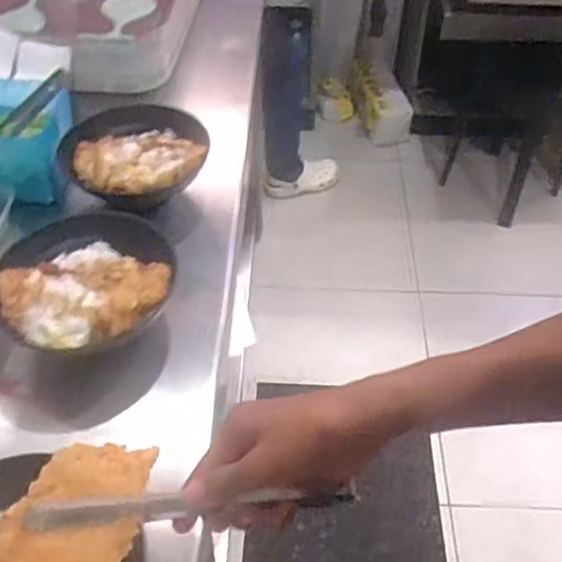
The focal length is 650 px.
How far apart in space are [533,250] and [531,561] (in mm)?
1004

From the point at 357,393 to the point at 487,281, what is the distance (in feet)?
5.79

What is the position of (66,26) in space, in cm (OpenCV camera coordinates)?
(-37.1, -44.1, 111.3)

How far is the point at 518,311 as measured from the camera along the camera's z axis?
174.9 cm

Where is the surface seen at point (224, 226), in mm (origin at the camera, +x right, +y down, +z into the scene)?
(-126, -122, 1445)

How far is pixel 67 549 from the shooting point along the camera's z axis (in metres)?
0.41

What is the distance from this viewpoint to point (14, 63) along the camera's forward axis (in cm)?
93.2

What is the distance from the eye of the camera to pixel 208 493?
1.355 ft

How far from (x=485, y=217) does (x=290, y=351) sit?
0.80 meters

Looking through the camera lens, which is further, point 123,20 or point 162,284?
point 123,20

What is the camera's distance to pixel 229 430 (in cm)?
42.5

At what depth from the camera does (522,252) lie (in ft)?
6.68

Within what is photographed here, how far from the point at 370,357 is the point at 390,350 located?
0.06 metres

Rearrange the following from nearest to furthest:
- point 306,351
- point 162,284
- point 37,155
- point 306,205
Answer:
1. point 162,284
2. point 37,155
3. point 306,351
4. point 306,205

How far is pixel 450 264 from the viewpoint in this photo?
1992 mm

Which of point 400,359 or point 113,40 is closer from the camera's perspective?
point 113,40

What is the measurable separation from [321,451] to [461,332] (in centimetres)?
140.5

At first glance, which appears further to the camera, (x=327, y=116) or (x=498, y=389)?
(x=327, y=116)

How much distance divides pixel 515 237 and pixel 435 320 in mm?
474

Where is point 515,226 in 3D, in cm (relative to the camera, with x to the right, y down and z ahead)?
(72.6, -16.9, 198.7)

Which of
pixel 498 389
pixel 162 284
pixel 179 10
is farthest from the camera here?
pixel 179 10

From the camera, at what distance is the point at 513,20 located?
1.64 metres

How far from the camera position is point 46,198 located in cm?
81.2
